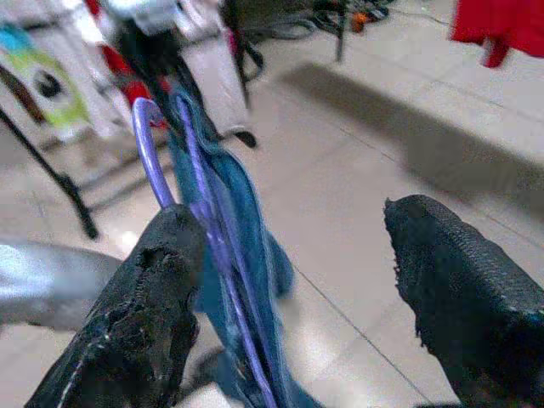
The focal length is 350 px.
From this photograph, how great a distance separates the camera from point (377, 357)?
2.690 feet

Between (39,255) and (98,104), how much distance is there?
0.803 m

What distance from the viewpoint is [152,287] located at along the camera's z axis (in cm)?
6.7

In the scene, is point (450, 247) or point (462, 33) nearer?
point (450, 247)

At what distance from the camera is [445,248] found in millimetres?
72

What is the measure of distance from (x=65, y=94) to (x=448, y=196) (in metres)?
1.230

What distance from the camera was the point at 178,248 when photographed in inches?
2.98

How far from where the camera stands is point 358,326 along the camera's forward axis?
34.07 inches

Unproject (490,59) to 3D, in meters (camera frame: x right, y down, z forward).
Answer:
(0.374, -0.242, 0.585)

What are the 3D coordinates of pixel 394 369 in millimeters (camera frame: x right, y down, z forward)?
(285, 396, 800)

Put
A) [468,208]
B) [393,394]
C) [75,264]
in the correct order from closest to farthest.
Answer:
1. [75,264]
2. [393,394]
3. [468,208]

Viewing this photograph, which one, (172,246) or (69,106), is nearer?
(172,246)

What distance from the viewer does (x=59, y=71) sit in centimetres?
100.0

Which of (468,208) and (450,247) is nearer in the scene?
(450,247)

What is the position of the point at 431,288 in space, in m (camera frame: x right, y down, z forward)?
(0.035, 0.020, 0.076)

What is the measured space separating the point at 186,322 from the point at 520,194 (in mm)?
1225

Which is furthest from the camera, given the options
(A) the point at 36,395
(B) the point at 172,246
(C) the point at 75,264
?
(C) the point at 75,264

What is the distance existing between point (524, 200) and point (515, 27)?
0.672 metres

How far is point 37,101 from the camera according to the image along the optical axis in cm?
105.0

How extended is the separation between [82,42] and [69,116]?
29.1cm

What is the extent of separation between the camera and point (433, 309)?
76 millimetres

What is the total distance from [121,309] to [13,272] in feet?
1.224

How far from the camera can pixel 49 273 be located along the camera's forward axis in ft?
1.212
